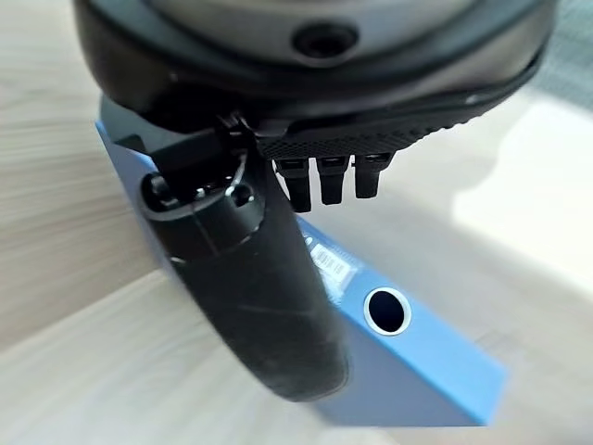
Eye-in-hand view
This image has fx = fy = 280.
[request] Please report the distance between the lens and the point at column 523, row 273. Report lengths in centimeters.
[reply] Its depth is about 20.5 cm.
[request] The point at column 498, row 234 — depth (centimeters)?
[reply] The depth is 20.3 cm.
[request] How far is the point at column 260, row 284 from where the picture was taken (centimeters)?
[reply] Roughly 6.4 cm.
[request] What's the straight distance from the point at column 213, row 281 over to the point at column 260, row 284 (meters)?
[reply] Close to 0.011 m.
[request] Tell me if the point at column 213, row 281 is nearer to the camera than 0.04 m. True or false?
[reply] False
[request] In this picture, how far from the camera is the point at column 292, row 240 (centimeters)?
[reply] Somewhere near 6.7 cm.
